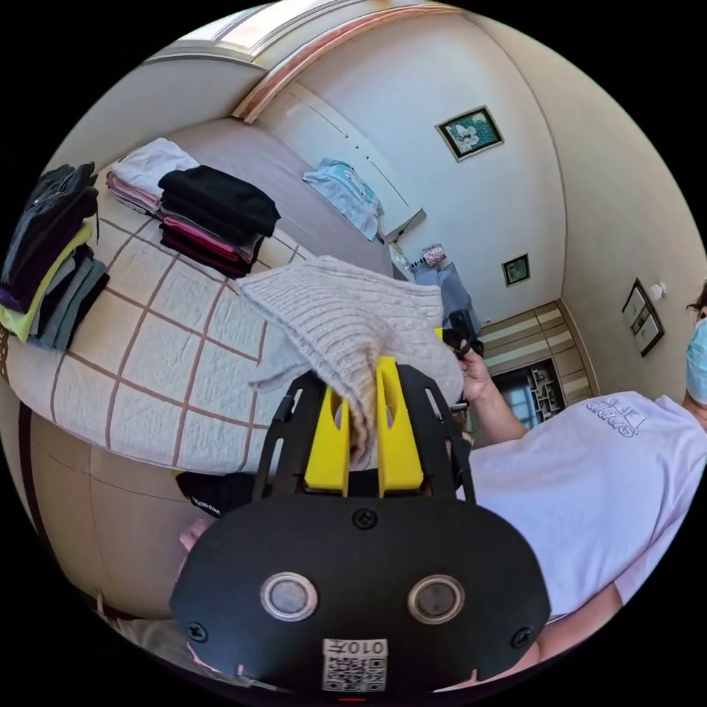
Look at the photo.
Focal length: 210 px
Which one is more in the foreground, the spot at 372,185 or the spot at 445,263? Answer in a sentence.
The spot at 372,185 and the spot at 445,263 differ in depth, and the closer of them is the spot at 372,185.
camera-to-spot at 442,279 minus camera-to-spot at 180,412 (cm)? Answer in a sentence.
With the spot at 180,412 set to zero depth, the spot at 442,279 sits at 182cm.
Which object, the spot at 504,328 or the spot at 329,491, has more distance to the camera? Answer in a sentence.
Out of the spot at 504,328 and the spot at 329,491, the one further from the camera is the spot at 504,328.
